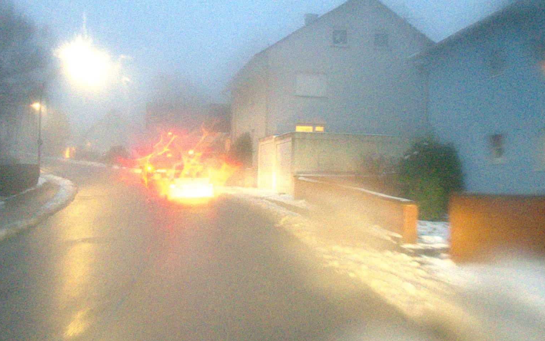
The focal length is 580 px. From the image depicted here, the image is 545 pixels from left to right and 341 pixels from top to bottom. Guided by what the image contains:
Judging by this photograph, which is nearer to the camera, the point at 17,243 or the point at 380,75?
the point at 17,243

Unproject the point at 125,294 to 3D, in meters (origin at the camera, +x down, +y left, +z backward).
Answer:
(1.39, 1.72, -6.77)

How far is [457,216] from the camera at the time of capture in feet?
28.4

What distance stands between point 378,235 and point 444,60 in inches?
538

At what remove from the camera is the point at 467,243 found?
853 cm

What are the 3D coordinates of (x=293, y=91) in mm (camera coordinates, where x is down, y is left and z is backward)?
(-4164, -1161, -31835)

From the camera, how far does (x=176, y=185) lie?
1848cm

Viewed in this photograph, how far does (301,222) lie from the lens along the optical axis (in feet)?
42.2

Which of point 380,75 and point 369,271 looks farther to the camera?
point 380,75

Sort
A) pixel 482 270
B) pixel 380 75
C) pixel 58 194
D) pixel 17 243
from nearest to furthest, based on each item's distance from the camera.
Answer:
1. pixel 482 270
2. pixel 17 243
3. pixel 58 194
4. pixel 380 75

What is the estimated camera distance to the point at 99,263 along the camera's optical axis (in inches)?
337

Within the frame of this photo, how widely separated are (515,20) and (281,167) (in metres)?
10.8

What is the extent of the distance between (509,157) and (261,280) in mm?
13946

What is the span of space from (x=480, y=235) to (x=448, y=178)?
7519mm

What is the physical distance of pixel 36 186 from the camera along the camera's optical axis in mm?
26989

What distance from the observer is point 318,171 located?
23.5 meters

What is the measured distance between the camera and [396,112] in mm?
33105

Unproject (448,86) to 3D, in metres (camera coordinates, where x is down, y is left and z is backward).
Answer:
(-3.14, -6.92, -22.88)

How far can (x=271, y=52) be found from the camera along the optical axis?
31.6 meters

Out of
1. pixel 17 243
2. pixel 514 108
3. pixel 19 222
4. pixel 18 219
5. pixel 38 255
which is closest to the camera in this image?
pixel 38 255

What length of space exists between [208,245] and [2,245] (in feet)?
12.1

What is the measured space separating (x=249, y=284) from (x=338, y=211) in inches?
331

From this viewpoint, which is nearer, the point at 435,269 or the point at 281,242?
the point at 435,269
